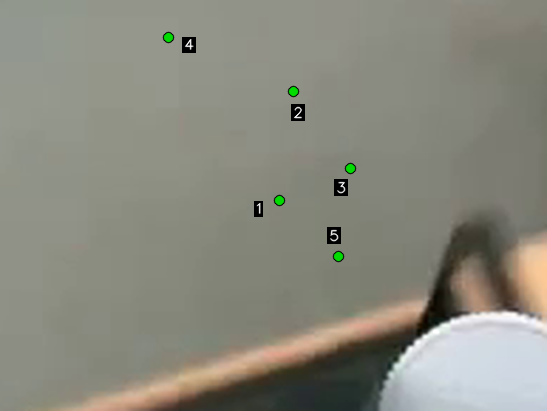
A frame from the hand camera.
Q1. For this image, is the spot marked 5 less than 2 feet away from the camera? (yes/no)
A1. no

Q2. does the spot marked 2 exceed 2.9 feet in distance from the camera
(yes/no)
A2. yes

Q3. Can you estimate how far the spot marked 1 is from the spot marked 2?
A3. about 0.6 feet

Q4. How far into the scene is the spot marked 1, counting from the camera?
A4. about 4.4 feet

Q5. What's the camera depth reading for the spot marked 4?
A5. about 4.8 feet

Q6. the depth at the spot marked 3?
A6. about 4.5 feet

